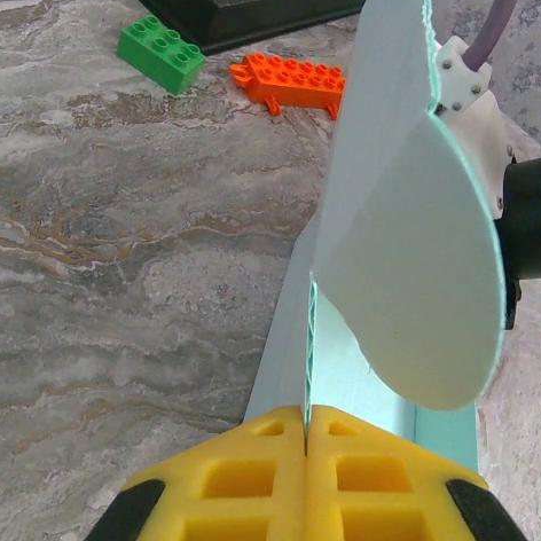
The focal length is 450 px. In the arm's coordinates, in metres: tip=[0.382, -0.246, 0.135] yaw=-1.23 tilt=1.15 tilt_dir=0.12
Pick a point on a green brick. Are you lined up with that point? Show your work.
Green brick: at (155, 48)
Going straight down, the gripper lands at: (172, 515)
Error right in the image ≈ -0.064 m
Error up in the image ≈ 0.260 m
Image right, in the arm's axes = (cos(yaw), sin(yaw)) = (cos(-1.23), sin(-1.23)) = (0.334, -0.942)
Image up, in the arm's axes = (-sin(yaw), cos(yaw)) = (0.942, 0.334)
Move = error right × image right + error up × image up = -0.064 × (0.334, -0.942) + 0.260 × (0.942, 0.334) = (0.224, 0.147) m
New position = tip + move = (0.382, -0.246) + (0.224, 0.147) = (0.606, -0.099) m
Distance to move = √(0.224² + 0.147²) = 0.268 m
Lined up (within 0.02 m)? 0.268 ≥ 0.02, so no
